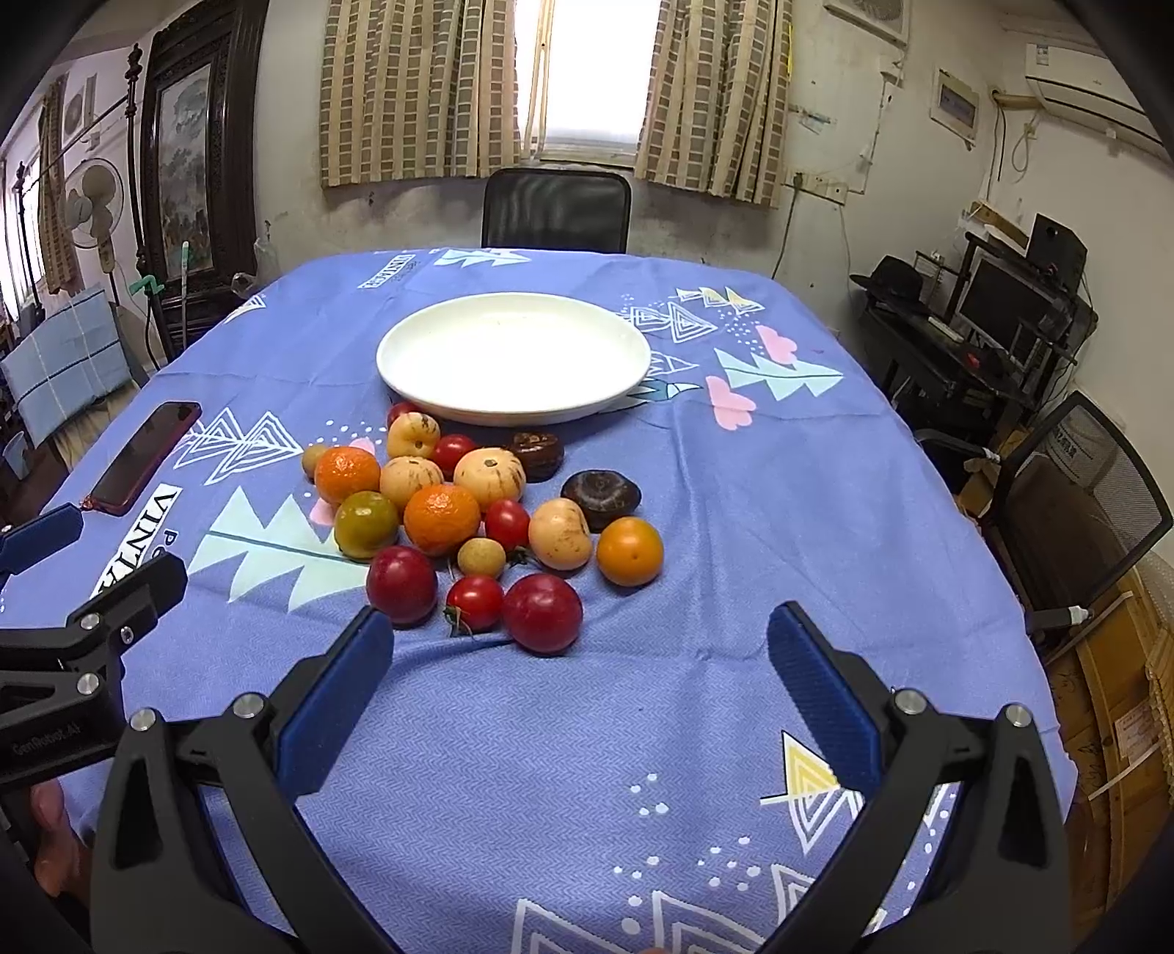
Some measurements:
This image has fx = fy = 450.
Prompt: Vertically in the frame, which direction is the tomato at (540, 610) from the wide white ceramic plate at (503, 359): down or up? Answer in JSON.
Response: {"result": "down"}

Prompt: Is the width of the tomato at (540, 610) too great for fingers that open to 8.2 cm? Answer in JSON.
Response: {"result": false}

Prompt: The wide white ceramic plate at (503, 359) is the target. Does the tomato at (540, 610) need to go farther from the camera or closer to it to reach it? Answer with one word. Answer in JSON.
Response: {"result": "farther"}

